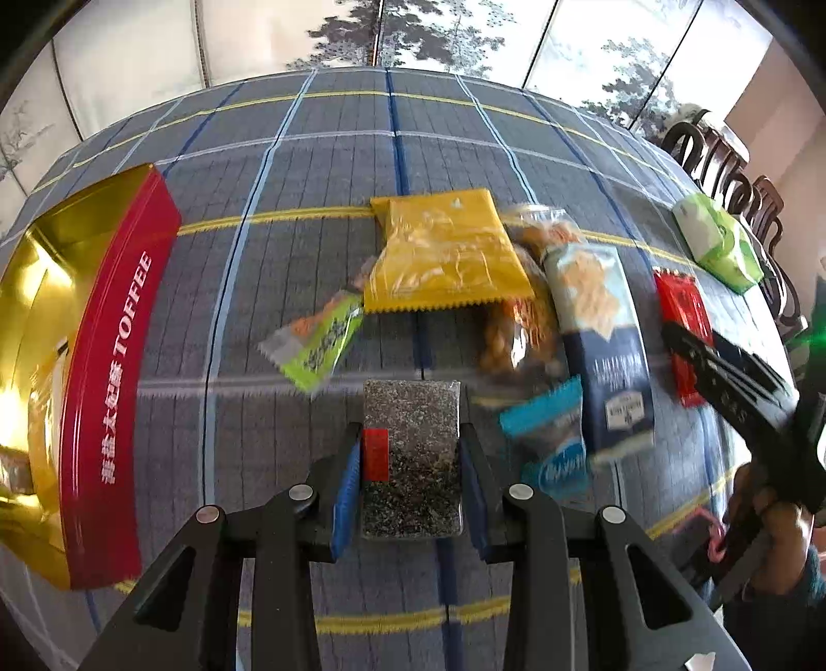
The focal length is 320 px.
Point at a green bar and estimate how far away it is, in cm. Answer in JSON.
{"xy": [320, 344], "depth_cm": 12.7}
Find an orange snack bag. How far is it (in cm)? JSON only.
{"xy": [522, 331], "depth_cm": 13.8}
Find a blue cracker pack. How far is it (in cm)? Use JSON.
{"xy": [602, 346], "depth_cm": 13.4}
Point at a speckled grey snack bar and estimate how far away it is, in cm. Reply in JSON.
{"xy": [411, 454], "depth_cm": 10.5}
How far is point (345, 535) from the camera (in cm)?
7.1
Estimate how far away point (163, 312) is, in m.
0.137
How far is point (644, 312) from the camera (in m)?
0.188
